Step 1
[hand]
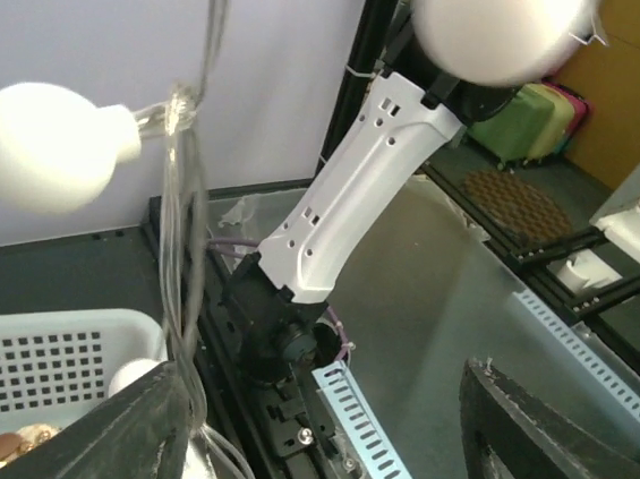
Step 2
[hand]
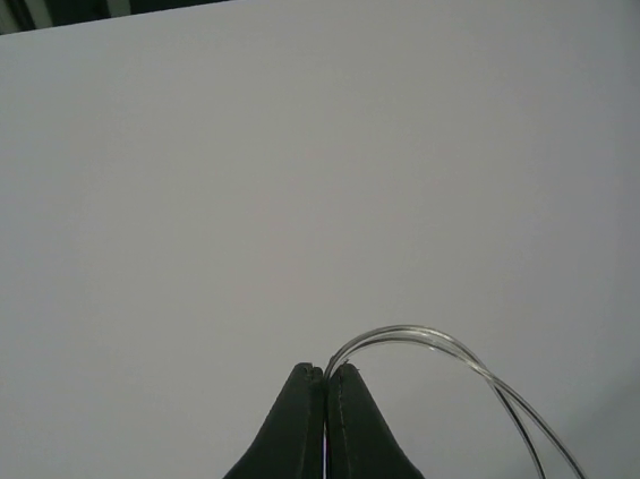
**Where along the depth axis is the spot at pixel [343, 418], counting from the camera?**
6.9 cm

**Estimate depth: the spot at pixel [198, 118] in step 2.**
36.8 cm

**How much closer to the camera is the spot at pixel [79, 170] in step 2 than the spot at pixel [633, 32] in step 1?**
221.2 cm

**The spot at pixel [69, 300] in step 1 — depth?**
49.7 cm

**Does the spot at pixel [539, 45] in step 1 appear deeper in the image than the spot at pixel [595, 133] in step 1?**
no

